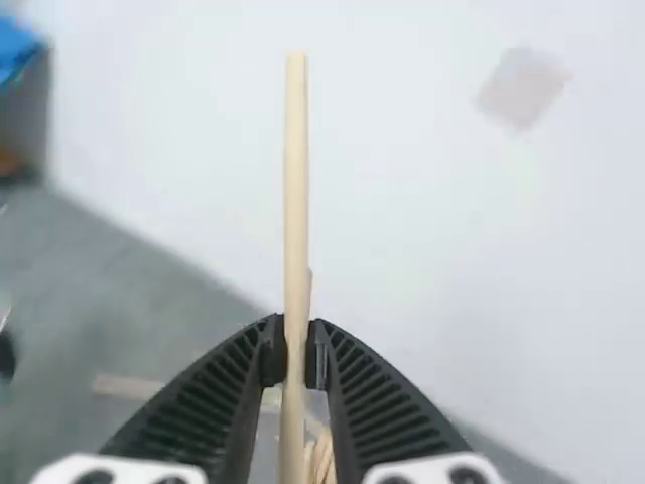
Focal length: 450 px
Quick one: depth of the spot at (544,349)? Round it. 20 inches
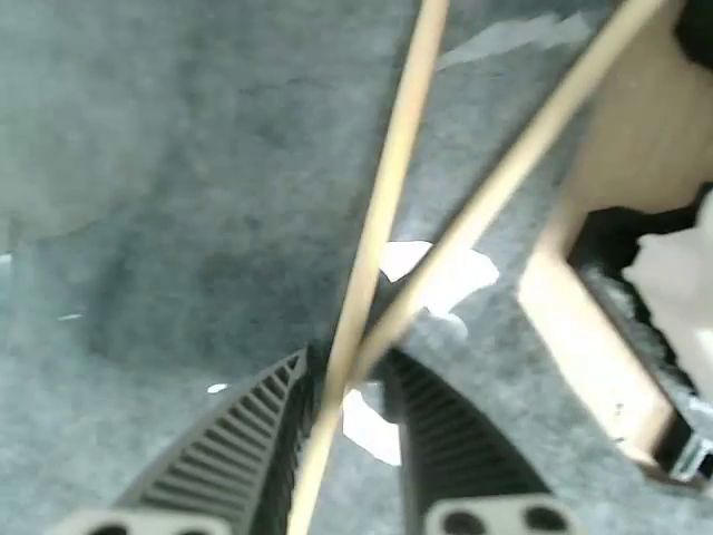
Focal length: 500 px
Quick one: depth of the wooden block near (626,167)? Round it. 5 inches
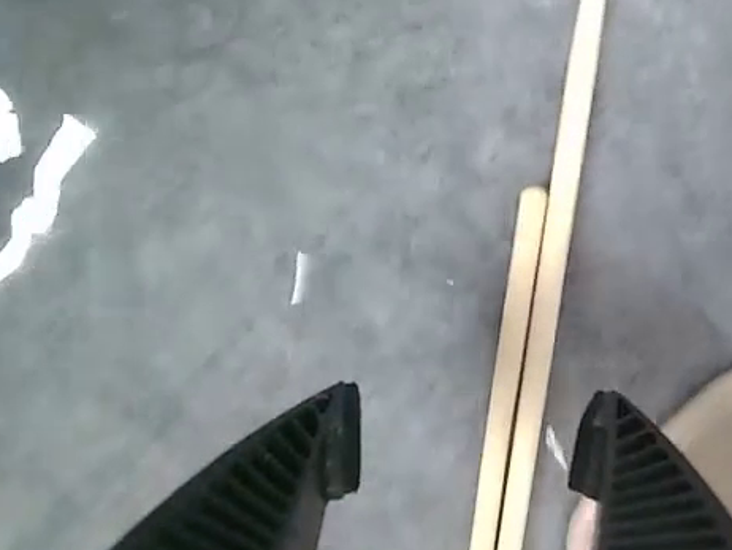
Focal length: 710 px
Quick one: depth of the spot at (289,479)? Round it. 4 inches
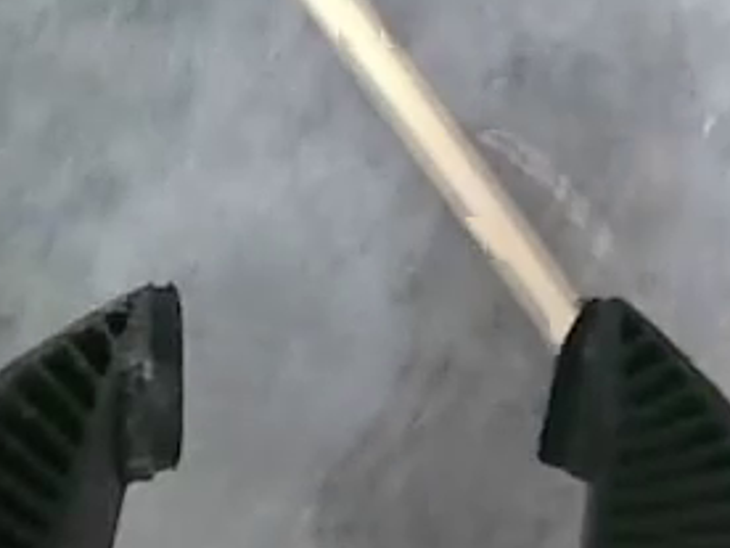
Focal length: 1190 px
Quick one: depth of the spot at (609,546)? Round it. 4 inches
